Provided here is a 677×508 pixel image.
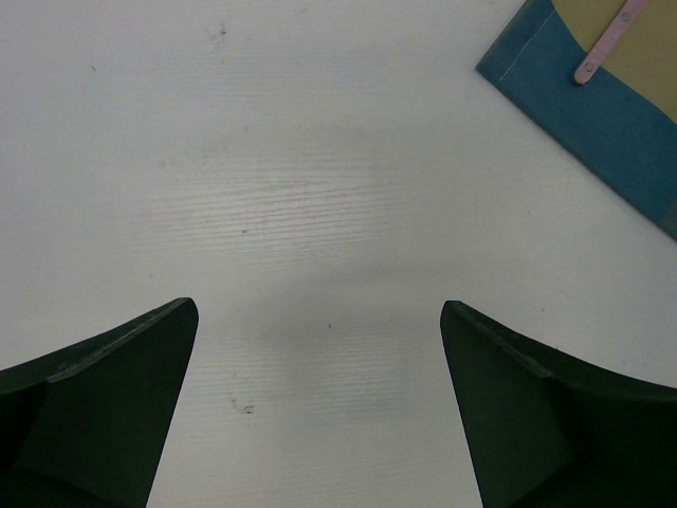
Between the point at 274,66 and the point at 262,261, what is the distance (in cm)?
14.1

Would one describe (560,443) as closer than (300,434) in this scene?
Yes

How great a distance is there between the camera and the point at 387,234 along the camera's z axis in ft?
0.991

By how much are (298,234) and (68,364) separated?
0.220 m

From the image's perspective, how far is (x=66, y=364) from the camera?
0.085 m

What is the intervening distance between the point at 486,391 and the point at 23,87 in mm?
351

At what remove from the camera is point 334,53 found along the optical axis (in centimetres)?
29.8

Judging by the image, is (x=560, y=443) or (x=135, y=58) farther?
(x=135, y=58)

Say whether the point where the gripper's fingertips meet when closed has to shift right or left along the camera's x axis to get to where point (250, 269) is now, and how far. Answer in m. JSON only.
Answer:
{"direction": "left", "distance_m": 0.055}

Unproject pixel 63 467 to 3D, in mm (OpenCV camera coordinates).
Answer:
(-51, 39, 77)

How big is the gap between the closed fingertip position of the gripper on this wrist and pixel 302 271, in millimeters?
151

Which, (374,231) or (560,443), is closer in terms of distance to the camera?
(560,443)

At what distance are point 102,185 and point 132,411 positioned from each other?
23.9 centimetres

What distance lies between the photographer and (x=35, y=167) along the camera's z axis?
0.947ft

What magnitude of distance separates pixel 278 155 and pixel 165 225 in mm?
95

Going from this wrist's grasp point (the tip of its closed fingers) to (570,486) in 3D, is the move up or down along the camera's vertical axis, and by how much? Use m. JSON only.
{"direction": "down", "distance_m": 0.022}

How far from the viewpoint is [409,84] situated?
301 mm

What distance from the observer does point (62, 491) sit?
7.8 centimetres

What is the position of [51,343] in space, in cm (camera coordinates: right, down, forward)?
(-20.2, 5.9, 29.1)

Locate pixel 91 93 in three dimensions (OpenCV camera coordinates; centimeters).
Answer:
(-17.2, -11.9, 29.0)

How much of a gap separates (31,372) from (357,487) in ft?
0.911

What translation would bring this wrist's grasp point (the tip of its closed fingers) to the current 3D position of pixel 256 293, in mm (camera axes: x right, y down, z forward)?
(-50, 7, 149)

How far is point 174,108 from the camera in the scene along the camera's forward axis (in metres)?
0.293

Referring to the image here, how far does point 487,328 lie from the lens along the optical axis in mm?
111

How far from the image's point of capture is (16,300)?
11.40 inches
